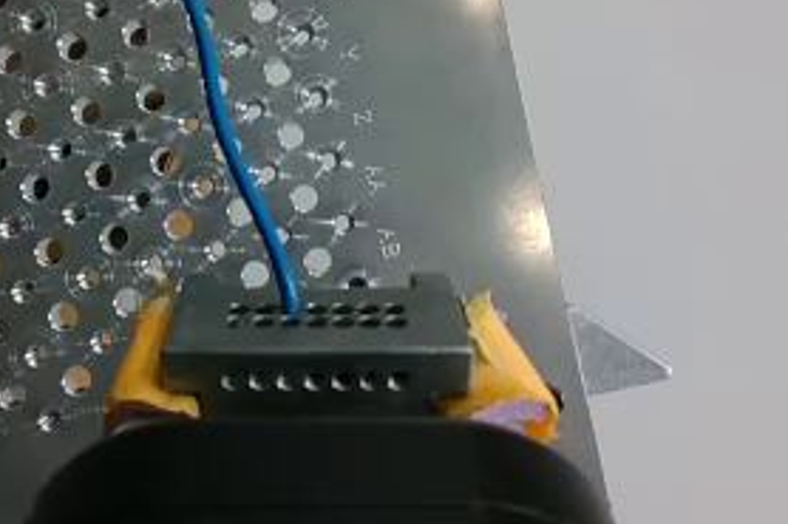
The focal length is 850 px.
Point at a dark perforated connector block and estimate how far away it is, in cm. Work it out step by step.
Location: (369, 358)
Edge pixels: (165, 345), (469, 345)
Apparent size = 469 − 165 = 304 px
True size ≈ 3.9 cm
Depth = focal length × true size / apparent size = 850 × 3.9 / 304 = 10.9 cm
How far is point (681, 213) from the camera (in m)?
0.282
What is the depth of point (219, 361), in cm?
10.9
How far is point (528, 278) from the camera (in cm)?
26.4
